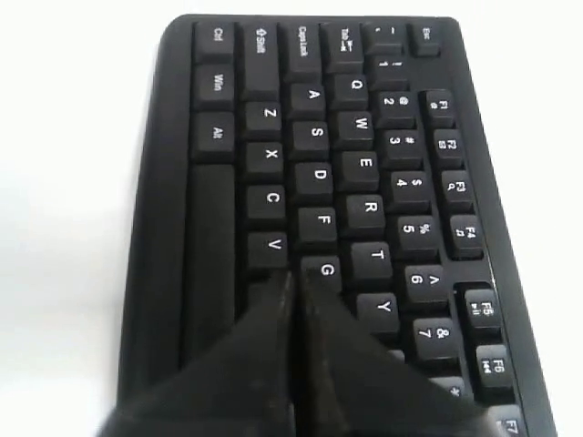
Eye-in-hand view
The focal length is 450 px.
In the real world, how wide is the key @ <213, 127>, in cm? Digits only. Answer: 1.8
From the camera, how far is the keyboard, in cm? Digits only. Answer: 18.0
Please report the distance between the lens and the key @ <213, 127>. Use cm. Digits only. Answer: 18.0
